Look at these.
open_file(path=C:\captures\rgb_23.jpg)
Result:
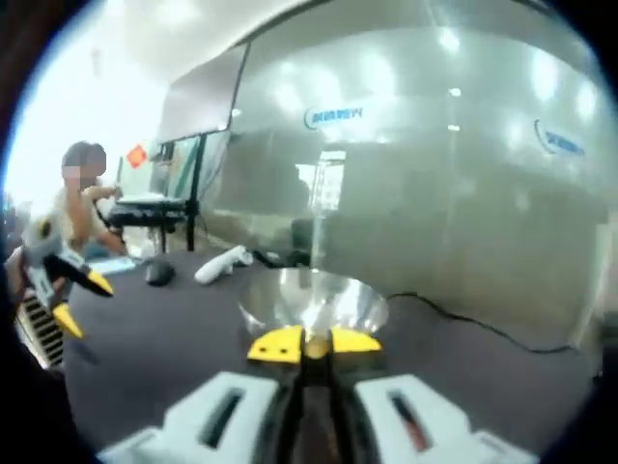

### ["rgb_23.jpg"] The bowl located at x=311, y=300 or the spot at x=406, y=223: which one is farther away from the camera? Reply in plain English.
Farther: the spot at x=406, y=223

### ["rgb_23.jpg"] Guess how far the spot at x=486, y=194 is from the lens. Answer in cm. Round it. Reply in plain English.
Looks like 37 centimetres.

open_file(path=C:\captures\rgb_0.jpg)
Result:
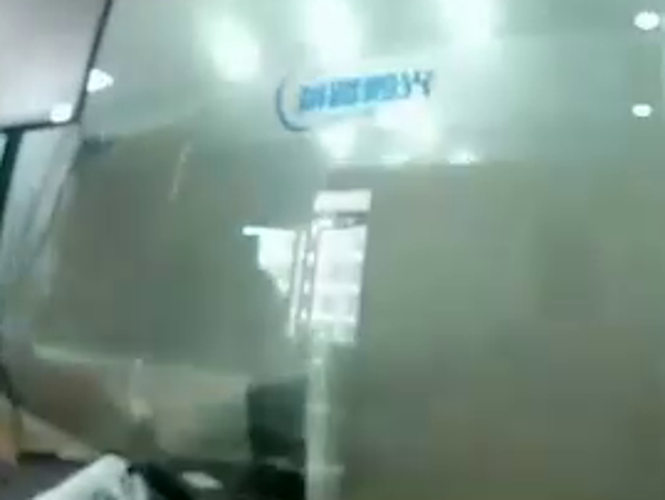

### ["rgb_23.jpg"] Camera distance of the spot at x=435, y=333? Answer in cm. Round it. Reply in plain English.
Somewhere near 31 centimetres.

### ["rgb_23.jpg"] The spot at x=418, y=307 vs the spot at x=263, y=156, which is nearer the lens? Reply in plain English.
The spot at x=418, y=307 is closer.

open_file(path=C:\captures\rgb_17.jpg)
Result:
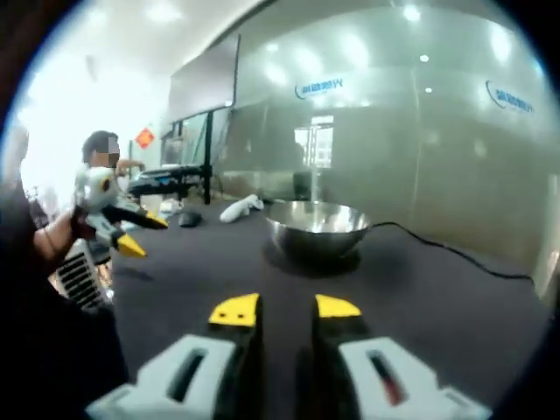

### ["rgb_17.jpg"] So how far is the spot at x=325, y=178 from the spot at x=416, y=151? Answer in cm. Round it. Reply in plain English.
Somewhere around 38 centimetres.

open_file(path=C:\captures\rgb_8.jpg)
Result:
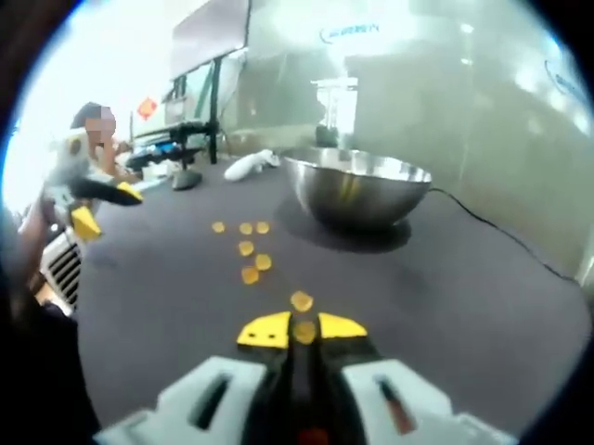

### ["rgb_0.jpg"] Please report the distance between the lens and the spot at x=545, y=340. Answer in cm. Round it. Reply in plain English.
Close to 50 centimetres.

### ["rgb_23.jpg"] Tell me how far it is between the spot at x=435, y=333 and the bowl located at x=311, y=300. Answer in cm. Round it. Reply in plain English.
Around 26 centimetres, point to point.

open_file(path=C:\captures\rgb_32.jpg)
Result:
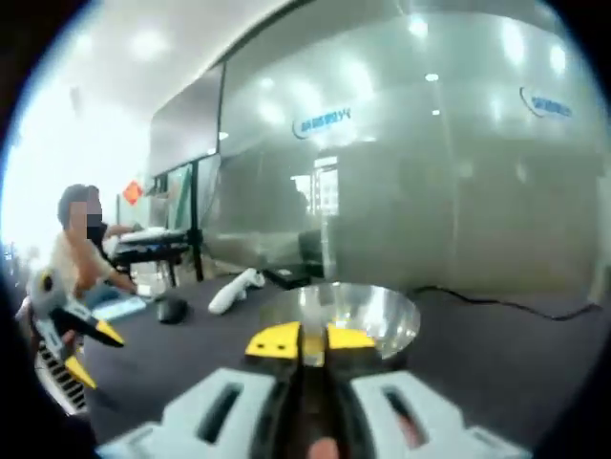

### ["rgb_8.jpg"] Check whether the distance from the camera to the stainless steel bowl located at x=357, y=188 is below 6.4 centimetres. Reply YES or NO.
NO

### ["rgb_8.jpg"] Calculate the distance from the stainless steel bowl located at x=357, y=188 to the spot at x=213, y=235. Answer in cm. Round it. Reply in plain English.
17 centimetres

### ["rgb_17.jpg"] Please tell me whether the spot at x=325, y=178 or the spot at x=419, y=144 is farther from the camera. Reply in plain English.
The spot at x=325, y=178, it's more distant.

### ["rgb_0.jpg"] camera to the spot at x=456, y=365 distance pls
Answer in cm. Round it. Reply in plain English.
That's 55 centimetres.

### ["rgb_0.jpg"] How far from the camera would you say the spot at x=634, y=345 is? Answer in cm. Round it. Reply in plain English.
Roughly 44 centimetres.

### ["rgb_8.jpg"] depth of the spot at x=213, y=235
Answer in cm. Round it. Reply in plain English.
That's 22 centimetres.

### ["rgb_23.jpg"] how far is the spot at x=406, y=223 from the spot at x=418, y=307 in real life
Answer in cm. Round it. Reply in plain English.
~23 centimetres

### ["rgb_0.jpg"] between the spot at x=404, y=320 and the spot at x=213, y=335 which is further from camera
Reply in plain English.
The spot at x=213, y=335 is the farther one.

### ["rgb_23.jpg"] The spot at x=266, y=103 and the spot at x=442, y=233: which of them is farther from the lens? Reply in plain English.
The spot at x=266, y=103.

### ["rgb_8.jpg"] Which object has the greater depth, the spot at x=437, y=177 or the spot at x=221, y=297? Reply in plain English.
The spot at x=437, y=177, it's more distant.

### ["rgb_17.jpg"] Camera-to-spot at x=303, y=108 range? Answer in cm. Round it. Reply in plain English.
71 centimetres, roughly.

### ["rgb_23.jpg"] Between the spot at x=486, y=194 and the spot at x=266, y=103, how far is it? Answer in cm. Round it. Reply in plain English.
~96 centimetres

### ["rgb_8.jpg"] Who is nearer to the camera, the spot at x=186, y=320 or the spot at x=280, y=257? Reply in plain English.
It looks like the spot at x=186, y=320 is nearer.

